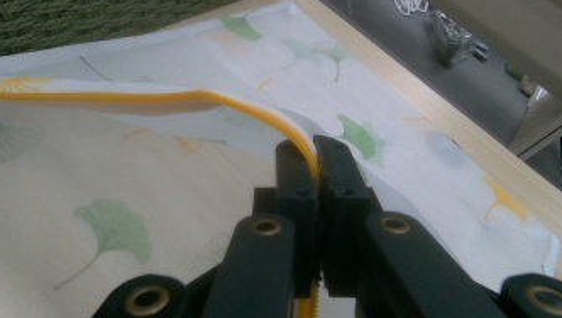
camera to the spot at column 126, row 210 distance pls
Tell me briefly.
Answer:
About 24.0 centimetres.
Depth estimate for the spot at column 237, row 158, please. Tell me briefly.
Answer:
29.5 centimetres from the camera.
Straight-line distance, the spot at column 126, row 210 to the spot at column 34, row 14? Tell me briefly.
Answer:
Estimated: 15.0 centimetres.
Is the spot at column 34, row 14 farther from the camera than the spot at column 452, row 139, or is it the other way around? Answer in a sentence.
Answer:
The spot at column 452, row 139 is the more distant one.
